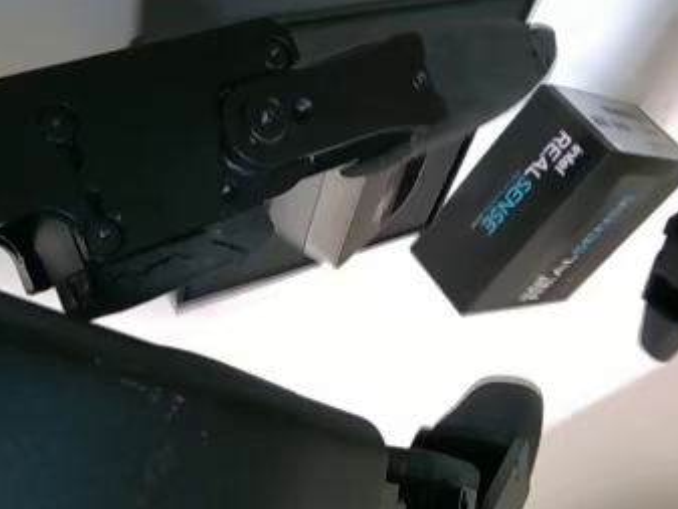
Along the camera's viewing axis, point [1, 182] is 0.08 m out.
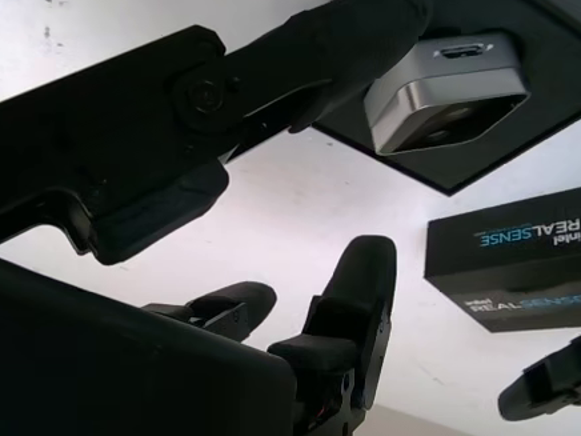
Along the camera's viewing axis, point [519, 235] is 0.28 m out.
